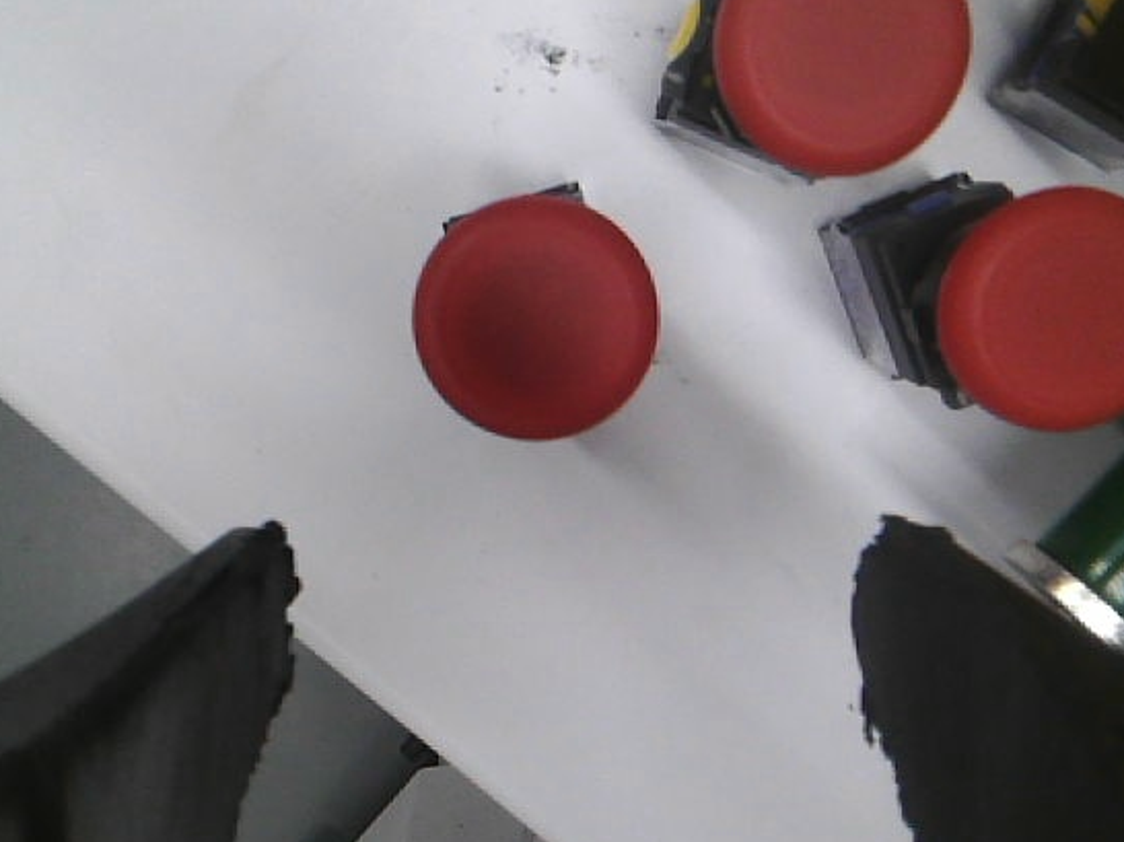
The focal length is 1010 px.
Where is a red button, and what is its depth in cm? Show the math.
Position in the image: (840, 25)
Edge pixels: (715, 44), (968, 44)
Span in the image = 968 - 715 = 253 px
Actual span ≈ 3.8 cm
Distance = focal length × actual span / span in the image = 1010 × 3.8 / 253 = 15.2 cm
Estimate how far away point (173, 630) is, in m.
0.089
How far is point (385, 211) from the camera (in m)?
0.225
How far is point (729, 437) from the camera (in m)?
0.236
